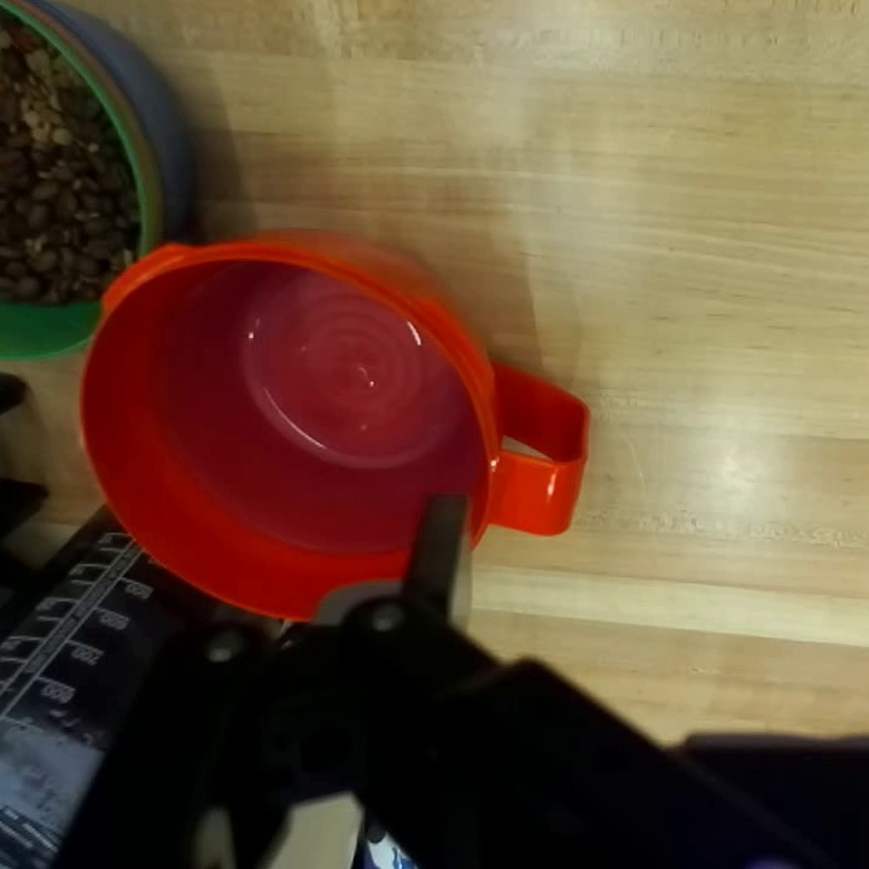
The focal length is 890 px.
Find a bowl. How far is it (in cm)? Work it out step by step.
Position in the image: (153, 494)
Endpoints: (86, 363), (573, 507)
Apparent size = √((573 - 86)² + (507 - 363)²) = 508 px
Actual size ≈ 16.6 cm
Distance = focal length · actual size / apparent size = 890 · 16.6 / 508 = 29.1 cm
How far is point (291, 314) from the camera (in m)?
0.339
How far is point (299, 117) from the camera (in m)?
0.310
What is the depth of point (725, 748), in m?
0.095
